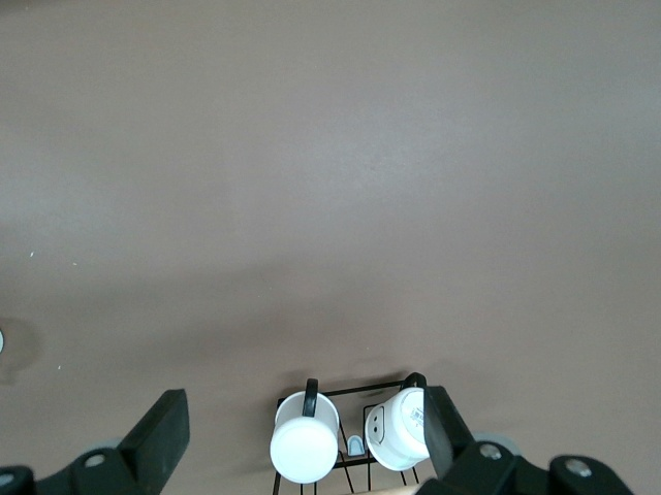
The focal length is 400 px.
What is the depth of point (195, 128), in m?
0.59
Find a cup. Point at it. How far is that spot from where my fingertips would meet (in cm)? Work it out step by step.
Where the fingertips would meet: pixel (306, 394), depth ≈ 16.4 cm
Cup: pixel (304, 442), depth ≈ 50.0 cm
Ahead = object depth − fingertip depth = 50.0 − 16.4 = 33.6 cm
Right of the fingertips ≈ -2.6 cm
Down from the fingertips ≈ 18.4 cm
Straight-line distance = √(ahead² + right² + down²) = √(33.6² + (-2.6)² + 18.4²) = 38.4 cm
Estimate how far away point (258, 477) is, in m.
0.66
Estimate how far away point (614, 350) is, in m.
0.66
